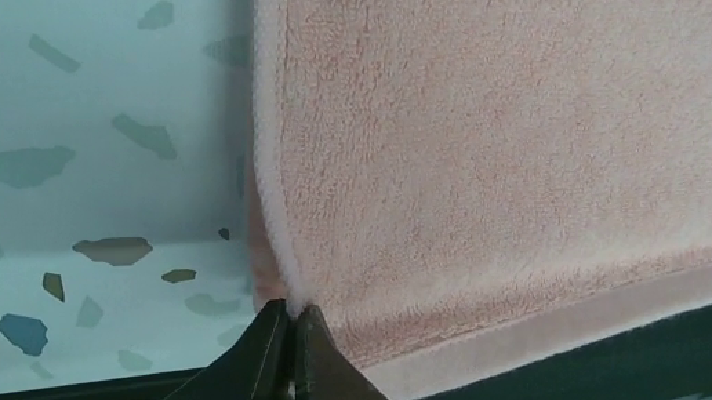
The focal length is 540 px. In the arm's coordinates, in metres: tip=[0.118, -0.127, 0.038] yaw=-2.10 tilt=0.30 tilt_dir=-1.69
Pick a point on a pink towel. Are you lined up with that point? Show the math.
Pink towel: pixel (504, 73)
Spot straight below the gripper: (275, 258)
Offset right in the image ≈ 0.070 m
Offset up in the image ≈ 0.048 m
Image right, in the arm's axes = (cos(yaw), sin(yaw)) = (cos(-2.10), sin(-2.10)) = (-0.505, -0.863)
Image up, in the arm's axes = (-sin(yaw), cos(yaw)) = (0.863, -0.505)
Move = offset right × image right + offset up × image up = 0.070 × (-0.505, -0.863) + 0.048 × (0.863, -0.505) = (0.006, -0.085) m
Goal = tip + move = (0.118, -0.127) + (0.006, -0.085) = (0.124, -0.212) m
Length of the move = √(0.006² + (-0.085)²) = 0.085 m
Lined up (within 0.02 m)? 0.085 ≥ 0.02, so no
